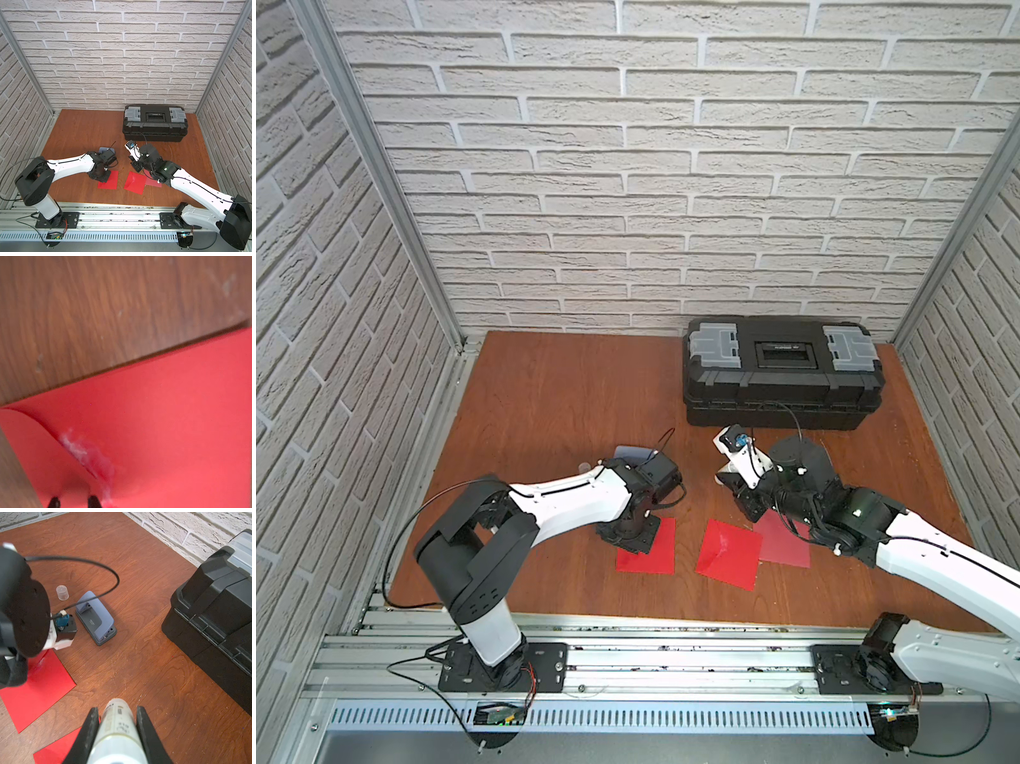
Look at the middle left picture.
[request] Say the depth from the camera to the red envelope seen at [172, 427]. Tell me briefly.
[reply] 9.4 centimeters from the camera.
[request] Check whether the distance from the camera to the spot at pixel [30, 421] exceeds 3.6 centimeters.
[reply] Yes
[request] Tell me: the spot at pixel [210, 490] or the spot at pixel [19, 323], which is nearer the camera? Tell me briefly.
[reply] The closer one is the spot at pixel [19, 323].
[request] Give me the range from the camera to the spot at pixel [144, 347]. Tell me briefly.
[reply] Roughly 8.0 centimeters.
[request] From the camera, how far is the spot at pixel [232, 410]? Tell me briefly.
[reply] Roughly 9.7 centimeters.
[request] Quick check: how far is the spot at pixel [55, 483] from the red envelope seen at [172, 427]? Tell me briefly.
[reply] I get 6.5 centimeters.
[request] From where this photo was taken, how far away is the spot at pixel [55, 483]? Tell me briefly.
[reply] Maybe 8.8 centimeters.
